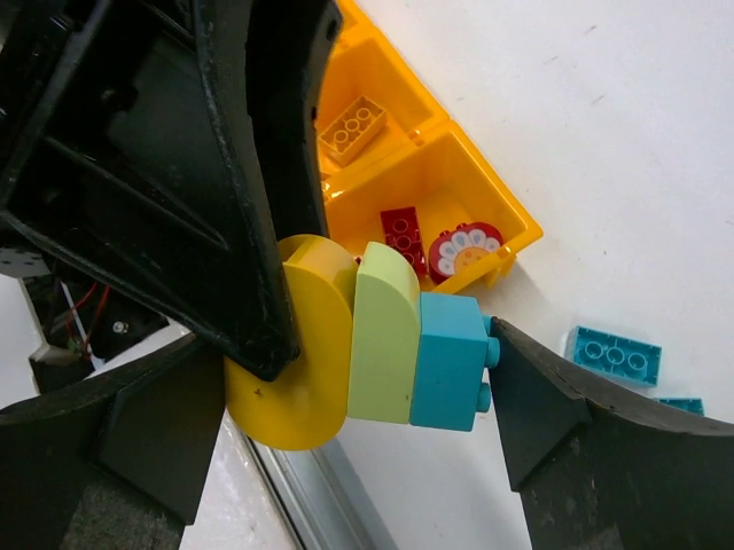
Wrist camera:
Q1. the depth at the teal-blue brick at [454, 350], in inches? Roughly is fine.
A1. Approximately 5 in.

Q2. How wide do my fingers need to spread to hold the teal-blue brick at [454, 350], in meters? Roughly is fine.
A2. Approximately 0.02 m.

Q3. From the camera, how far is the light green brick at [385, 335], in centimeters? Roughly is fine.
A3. Approximately 13 cm.

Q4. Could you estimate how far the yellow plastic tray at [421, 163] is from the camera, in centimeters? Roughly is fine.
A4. Approximately 37 cm.

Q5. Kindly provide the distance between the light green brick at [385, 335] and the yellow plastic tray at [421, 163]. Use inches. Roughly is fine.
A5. Approximately 11 in.

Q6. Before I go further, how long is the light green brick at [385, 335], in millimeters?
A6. Approximately 51 mm.

